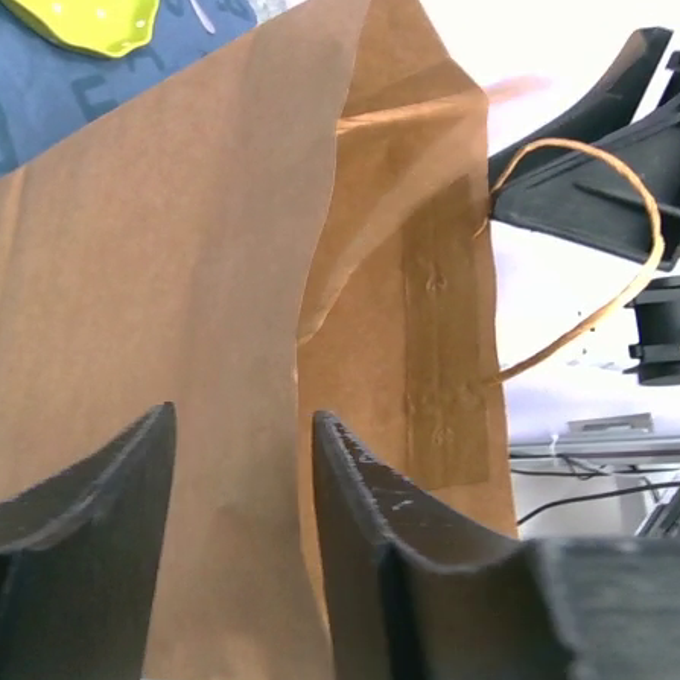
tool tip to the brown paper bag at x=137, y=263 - 12.5 centimeters.
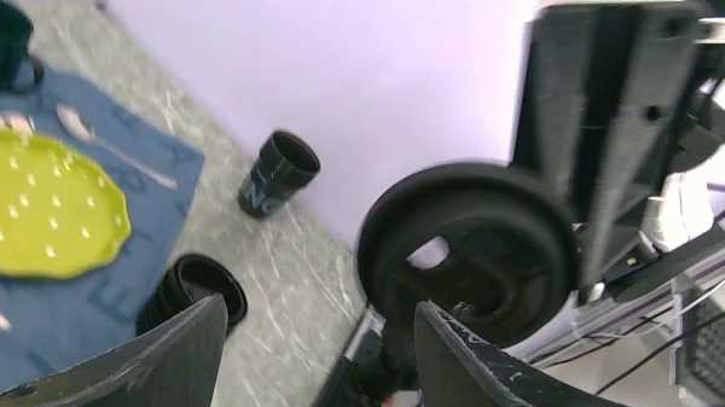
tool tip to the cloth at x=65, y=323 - 39.8 centimeters.
